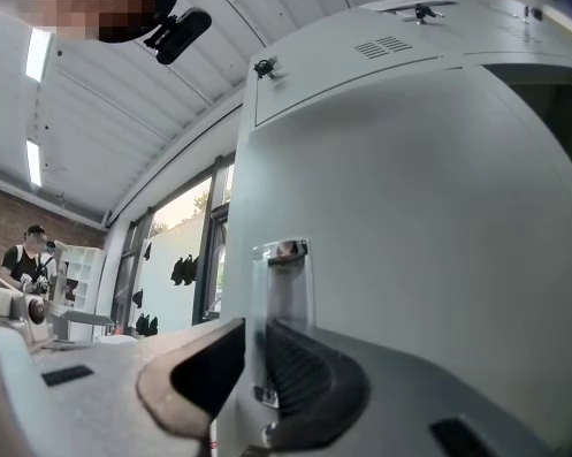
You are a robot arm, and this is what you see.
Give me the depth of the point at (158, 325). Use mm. 1226 millimetres
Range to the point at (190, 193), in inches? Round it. 71 inches
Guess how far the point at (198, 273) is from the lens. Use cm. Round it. 112 centimetres
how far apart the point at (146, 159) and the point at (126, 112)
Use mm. 710 millimetres
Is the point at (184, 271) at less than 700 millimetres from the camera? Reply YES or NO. NO
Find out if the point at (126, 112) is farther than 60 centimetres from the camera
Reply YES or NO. YES
